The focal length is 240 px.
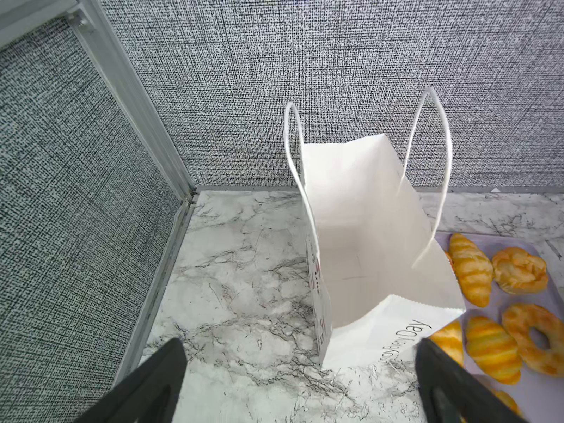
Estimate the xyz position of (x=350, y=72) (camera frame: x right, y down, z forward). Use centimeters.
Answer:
(13.1, -24.3, 43.9)

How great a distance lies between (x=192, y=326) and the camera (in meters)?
0.45

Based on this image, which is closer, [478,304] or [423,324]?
[423,324]

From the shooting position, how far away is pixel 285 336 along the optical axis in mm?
423

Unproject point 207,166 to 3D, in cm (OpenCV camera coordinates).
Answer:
(-19.5, -10.9, 64.3)

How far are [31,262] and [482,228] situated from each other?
31.72 inches

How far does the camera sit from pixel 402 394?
35.5 cm

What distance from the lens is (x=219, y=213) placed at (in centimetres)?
60.1

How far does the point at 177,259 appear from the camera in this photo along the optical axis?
53.5 cm

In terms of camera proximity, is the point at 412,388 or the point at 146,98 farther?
the point at 146,98

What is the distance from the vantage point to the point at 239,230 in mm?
565

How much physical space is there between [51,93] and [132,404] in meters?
0.46

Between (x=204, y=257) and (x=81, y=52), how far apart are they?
0.39 meters

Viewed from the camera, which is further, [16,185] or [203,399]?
[203,399]

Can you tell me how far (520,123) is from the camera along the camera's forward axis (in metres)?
0.47

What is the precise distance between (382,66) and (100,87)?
1.663 feet

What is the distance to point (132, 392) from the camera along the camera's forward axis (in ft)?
0.23

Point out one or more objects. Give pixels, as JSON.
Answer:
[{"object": "ring", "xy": [537, 338]}]
